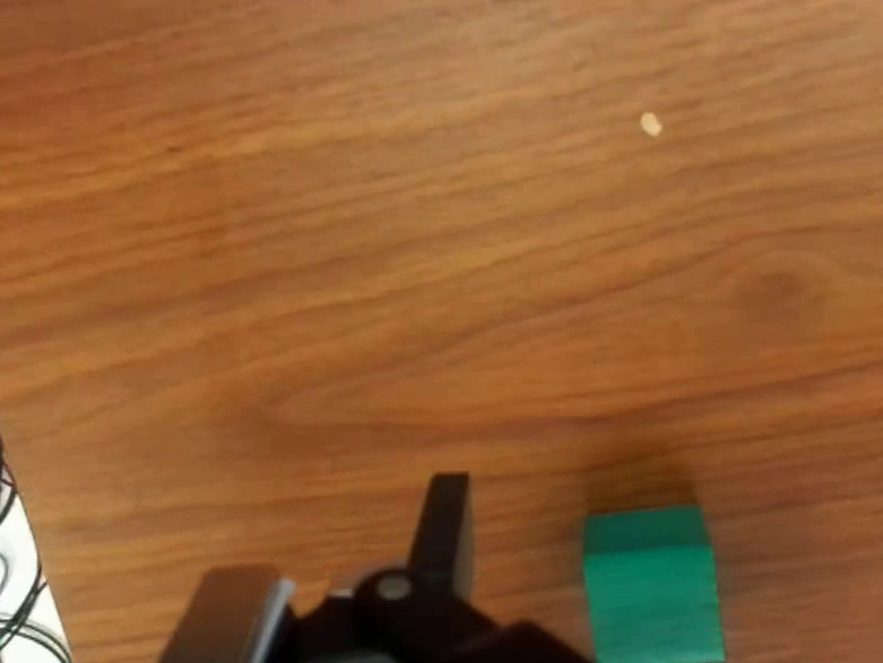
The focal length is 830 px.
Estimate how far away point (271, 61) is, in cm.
20.5
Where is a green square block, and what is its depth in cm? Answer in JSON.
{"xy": [656, 601], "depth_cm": 19.1}
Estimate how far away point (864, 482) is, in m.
0.209
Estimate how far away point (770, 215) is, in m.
0.199
